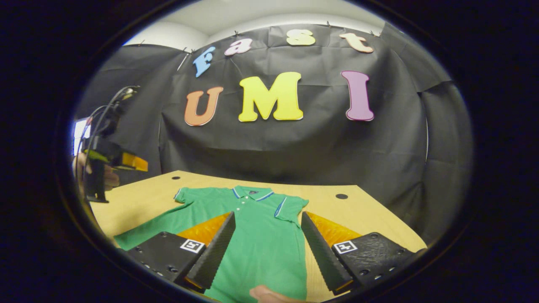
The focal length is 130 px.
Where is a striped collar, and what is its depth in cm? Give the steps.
Pixel: (259, 194)
Endpoints: (232, 192), (271, 195)
Apparent size = √((271 − 232)² + (195 − 192)²) = 39 px
Physical size ≈ 15.9 cm
Depth = focal length × physical size ÷ apparent size = 130 × 15.9 ÷ 39 = 53.0 cm
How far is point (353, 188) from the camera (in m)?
0.560
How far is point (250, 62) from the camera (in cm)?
67.2
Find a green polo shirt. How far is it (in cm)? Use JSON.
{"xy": [264, 255], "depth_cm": 21.2}
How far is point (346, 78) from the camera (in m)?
0.500
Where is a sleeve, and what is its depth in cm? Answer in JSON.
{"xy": [289, 208], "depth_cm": 41.1}
